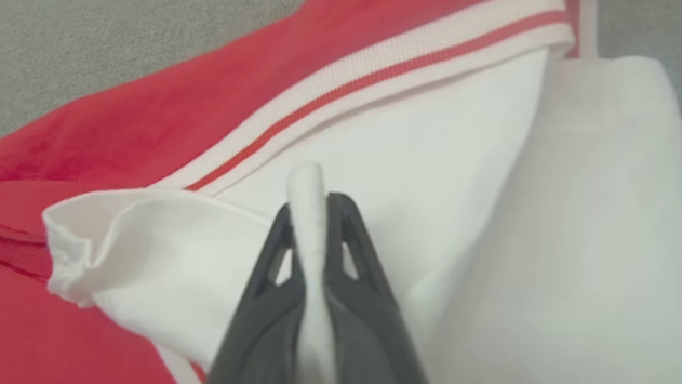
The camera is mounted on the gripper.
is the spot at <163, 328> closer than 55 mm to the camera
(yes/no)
No
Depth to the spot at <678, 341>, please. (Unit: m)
About 0.101 m
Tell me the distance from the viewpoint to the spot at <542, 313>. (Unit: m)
About 0.110 m
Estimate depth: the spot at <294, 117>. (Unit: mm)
About 139 mm
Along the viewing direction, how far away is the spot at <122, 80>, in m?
About 0.219 m
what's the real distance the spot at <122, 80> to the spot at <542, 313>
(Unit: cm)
About 18.5 cm
